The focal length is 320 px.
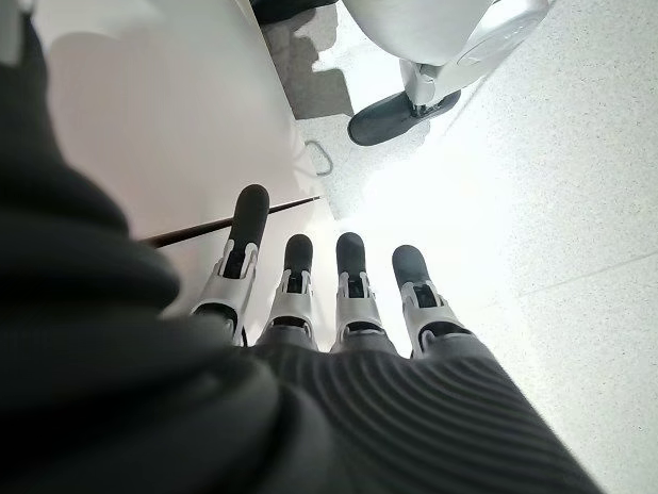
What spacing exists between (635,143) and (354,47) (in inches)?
19.23

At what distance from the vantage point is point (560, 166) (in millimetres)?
575

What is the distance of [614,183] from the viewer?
1.878ft

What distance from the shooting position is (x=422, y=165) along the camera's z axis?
59.2 cm

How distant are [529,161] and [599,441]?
0.53 metres

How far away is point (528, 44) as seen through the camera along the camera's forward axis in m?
0.55

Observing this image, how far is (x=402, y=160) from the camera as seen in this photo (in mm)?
592

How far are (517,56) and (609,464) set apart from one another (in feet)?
2.47

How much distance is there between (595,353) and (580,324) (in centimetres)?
6.3

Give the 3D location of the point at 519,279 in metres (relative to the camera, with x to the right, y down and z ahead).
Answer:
(0.340, 0.059, 0.610)

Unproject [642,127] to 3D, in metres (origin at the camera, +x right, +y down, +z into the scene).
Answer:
(0.506, -0.194, 0.554)

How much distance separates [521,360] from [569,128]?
413 mm

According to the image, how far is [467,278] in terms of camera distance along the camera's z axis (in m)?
0.62

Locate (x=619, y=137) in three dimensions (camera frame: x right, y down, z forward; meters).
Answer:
(0.471, -0.178, 0.559)

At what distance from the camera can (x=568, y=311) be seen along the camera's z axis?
611mm

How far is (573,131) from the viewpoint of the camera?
1.851 feet

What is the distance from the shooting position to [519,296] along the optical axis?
0.61m

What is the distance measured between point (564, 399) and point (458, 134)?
0.52m
